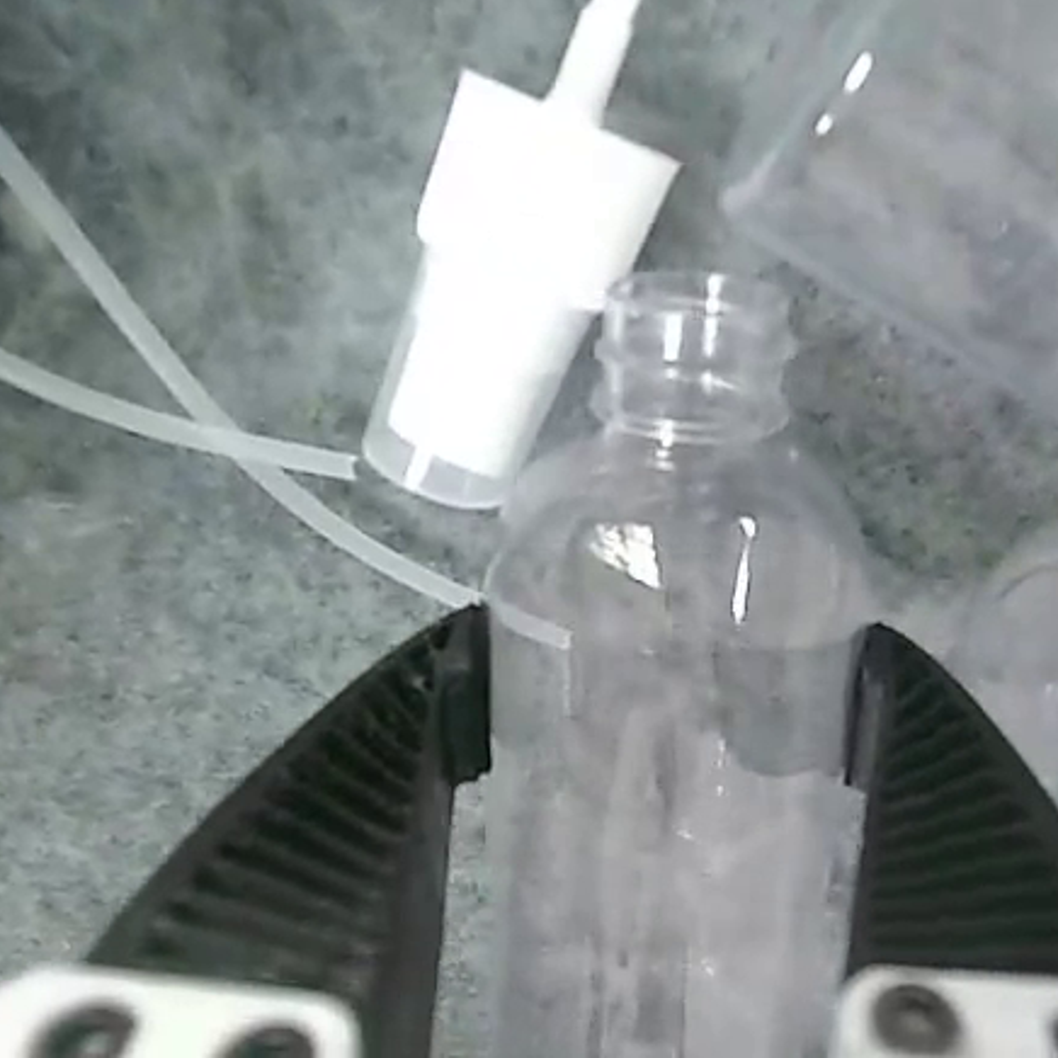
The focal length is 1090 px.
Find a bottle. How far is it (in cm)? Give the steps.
Position in the image: (678, 586)
Opposite edges: (493, 666), (850, 666)
Span in the image = 850 - 493 = 357 px
Actual span ≈ 4.0 cm
Distance = focal length × actual span / span in the image = 1090 × 4.0 / 357 = 12.2 cm
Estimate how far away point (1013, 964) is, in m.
0.08
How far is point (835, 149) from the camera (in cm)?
12.1
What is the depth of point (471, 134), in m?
0.10
